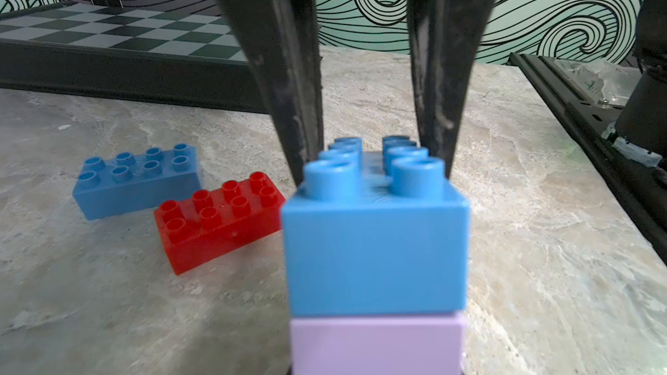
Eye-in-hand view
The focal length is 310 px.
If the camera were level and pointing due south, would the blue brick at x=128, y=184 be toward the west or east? East
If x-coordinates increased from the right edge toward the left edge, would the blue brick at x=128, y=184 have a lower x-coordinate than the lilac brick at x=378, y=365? No
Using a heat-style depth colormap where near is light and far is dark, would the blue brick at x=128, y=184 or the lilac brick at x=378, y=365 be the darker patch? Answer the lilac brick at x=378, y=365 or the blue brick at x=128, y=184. The blue brick
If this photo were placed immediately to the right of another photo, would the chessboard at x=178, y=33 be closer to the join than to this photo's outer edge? Yes
